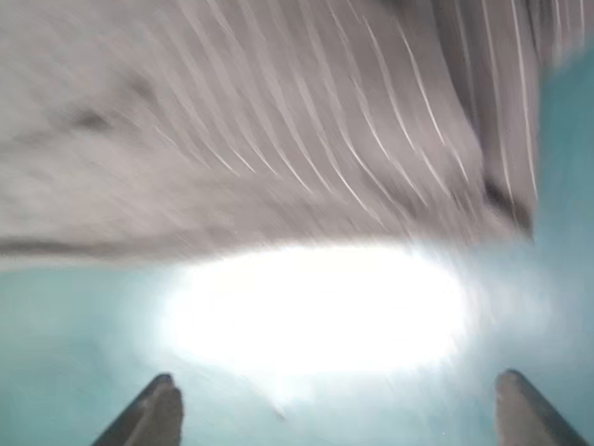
Estimate the distance between the camera and the cloth @ (99, 47). Reply in plain English.
=> I'd estimate 23.1 centimeters.
In this image, which is closer: the spot at pixel (541, 169) or the spot at pixel (90, 370)? Reply in plain English.
=> That would be the spot at pixel (541, 169).
am i right that the spot at pixel (37, 205) is further from camera than the spot at pixel (539, 74)
=> Yes
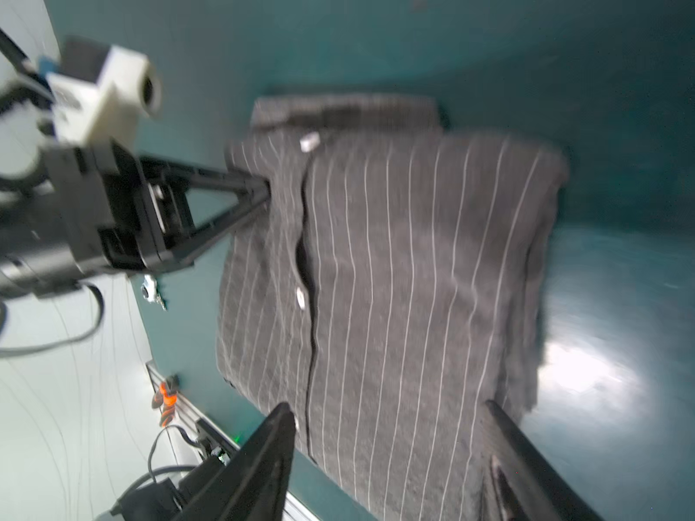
Estimate the distance between the camera and the spot at pixel (63, 402). Reply in plain English.
=> I'd estimate 60.1 centimeters.
In this image, which is closer: the spot at pixel (478, 63) or the spot at pixel (180, 409)? Reply in plain English.
=> That would be the spot at pixel (478, 63).
am i right that the striped cloth @ (405, 270) is further from camera than the spot at pixel (247, 76)
=> No
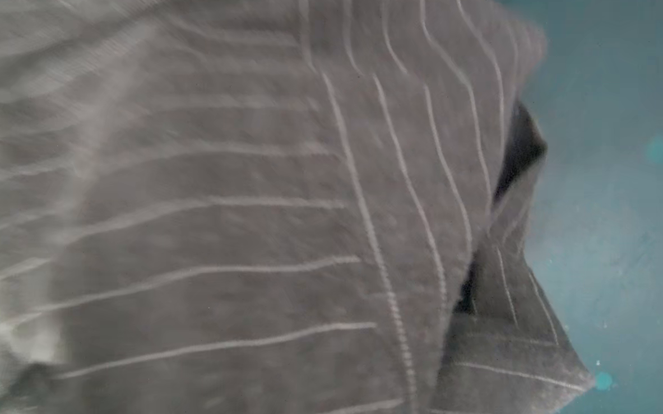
Estimate the distance between the camera and the spot at pixel (531, 114). Reply in plain English.
=> I'd estimate 16.6 centimeters.
